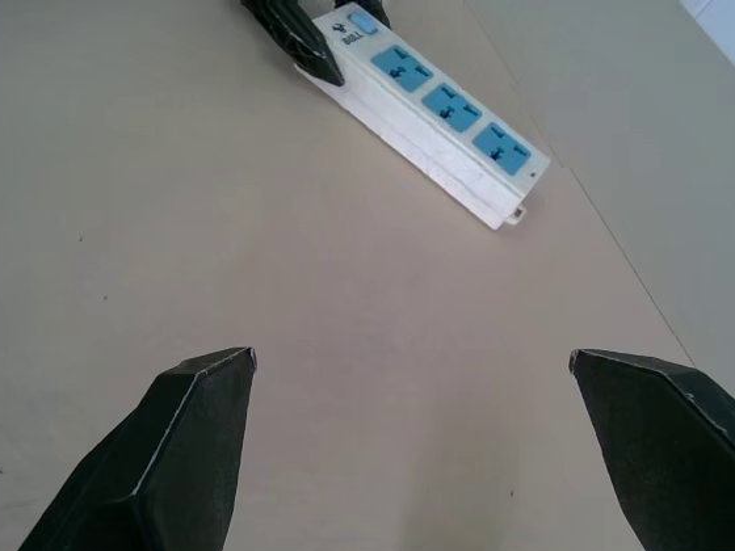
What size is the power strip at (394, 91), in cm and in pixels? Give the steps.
Actual span ≈ 16.4 cm
Endpoints: (320, 30), (524, 197)
Span in pixels = √((524 - 320)² + (197 - 30)²) = 264 px
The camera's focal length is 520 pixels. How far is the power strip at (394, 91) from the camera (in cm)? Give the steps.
Depth = focal length · actual span / span in pixels = 520 · 16.4 / 264 = 32.3 cm
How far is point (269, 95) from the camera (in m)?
0.331
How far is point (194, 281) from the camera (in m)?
0.251
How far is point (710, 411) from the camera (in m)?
0.067
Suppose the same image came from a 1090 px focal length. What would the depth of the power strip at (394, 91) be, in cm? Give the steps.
Depth = focal length · actual span / span in pixels = 1090 · 16.4 / 264 = 67.7 cm
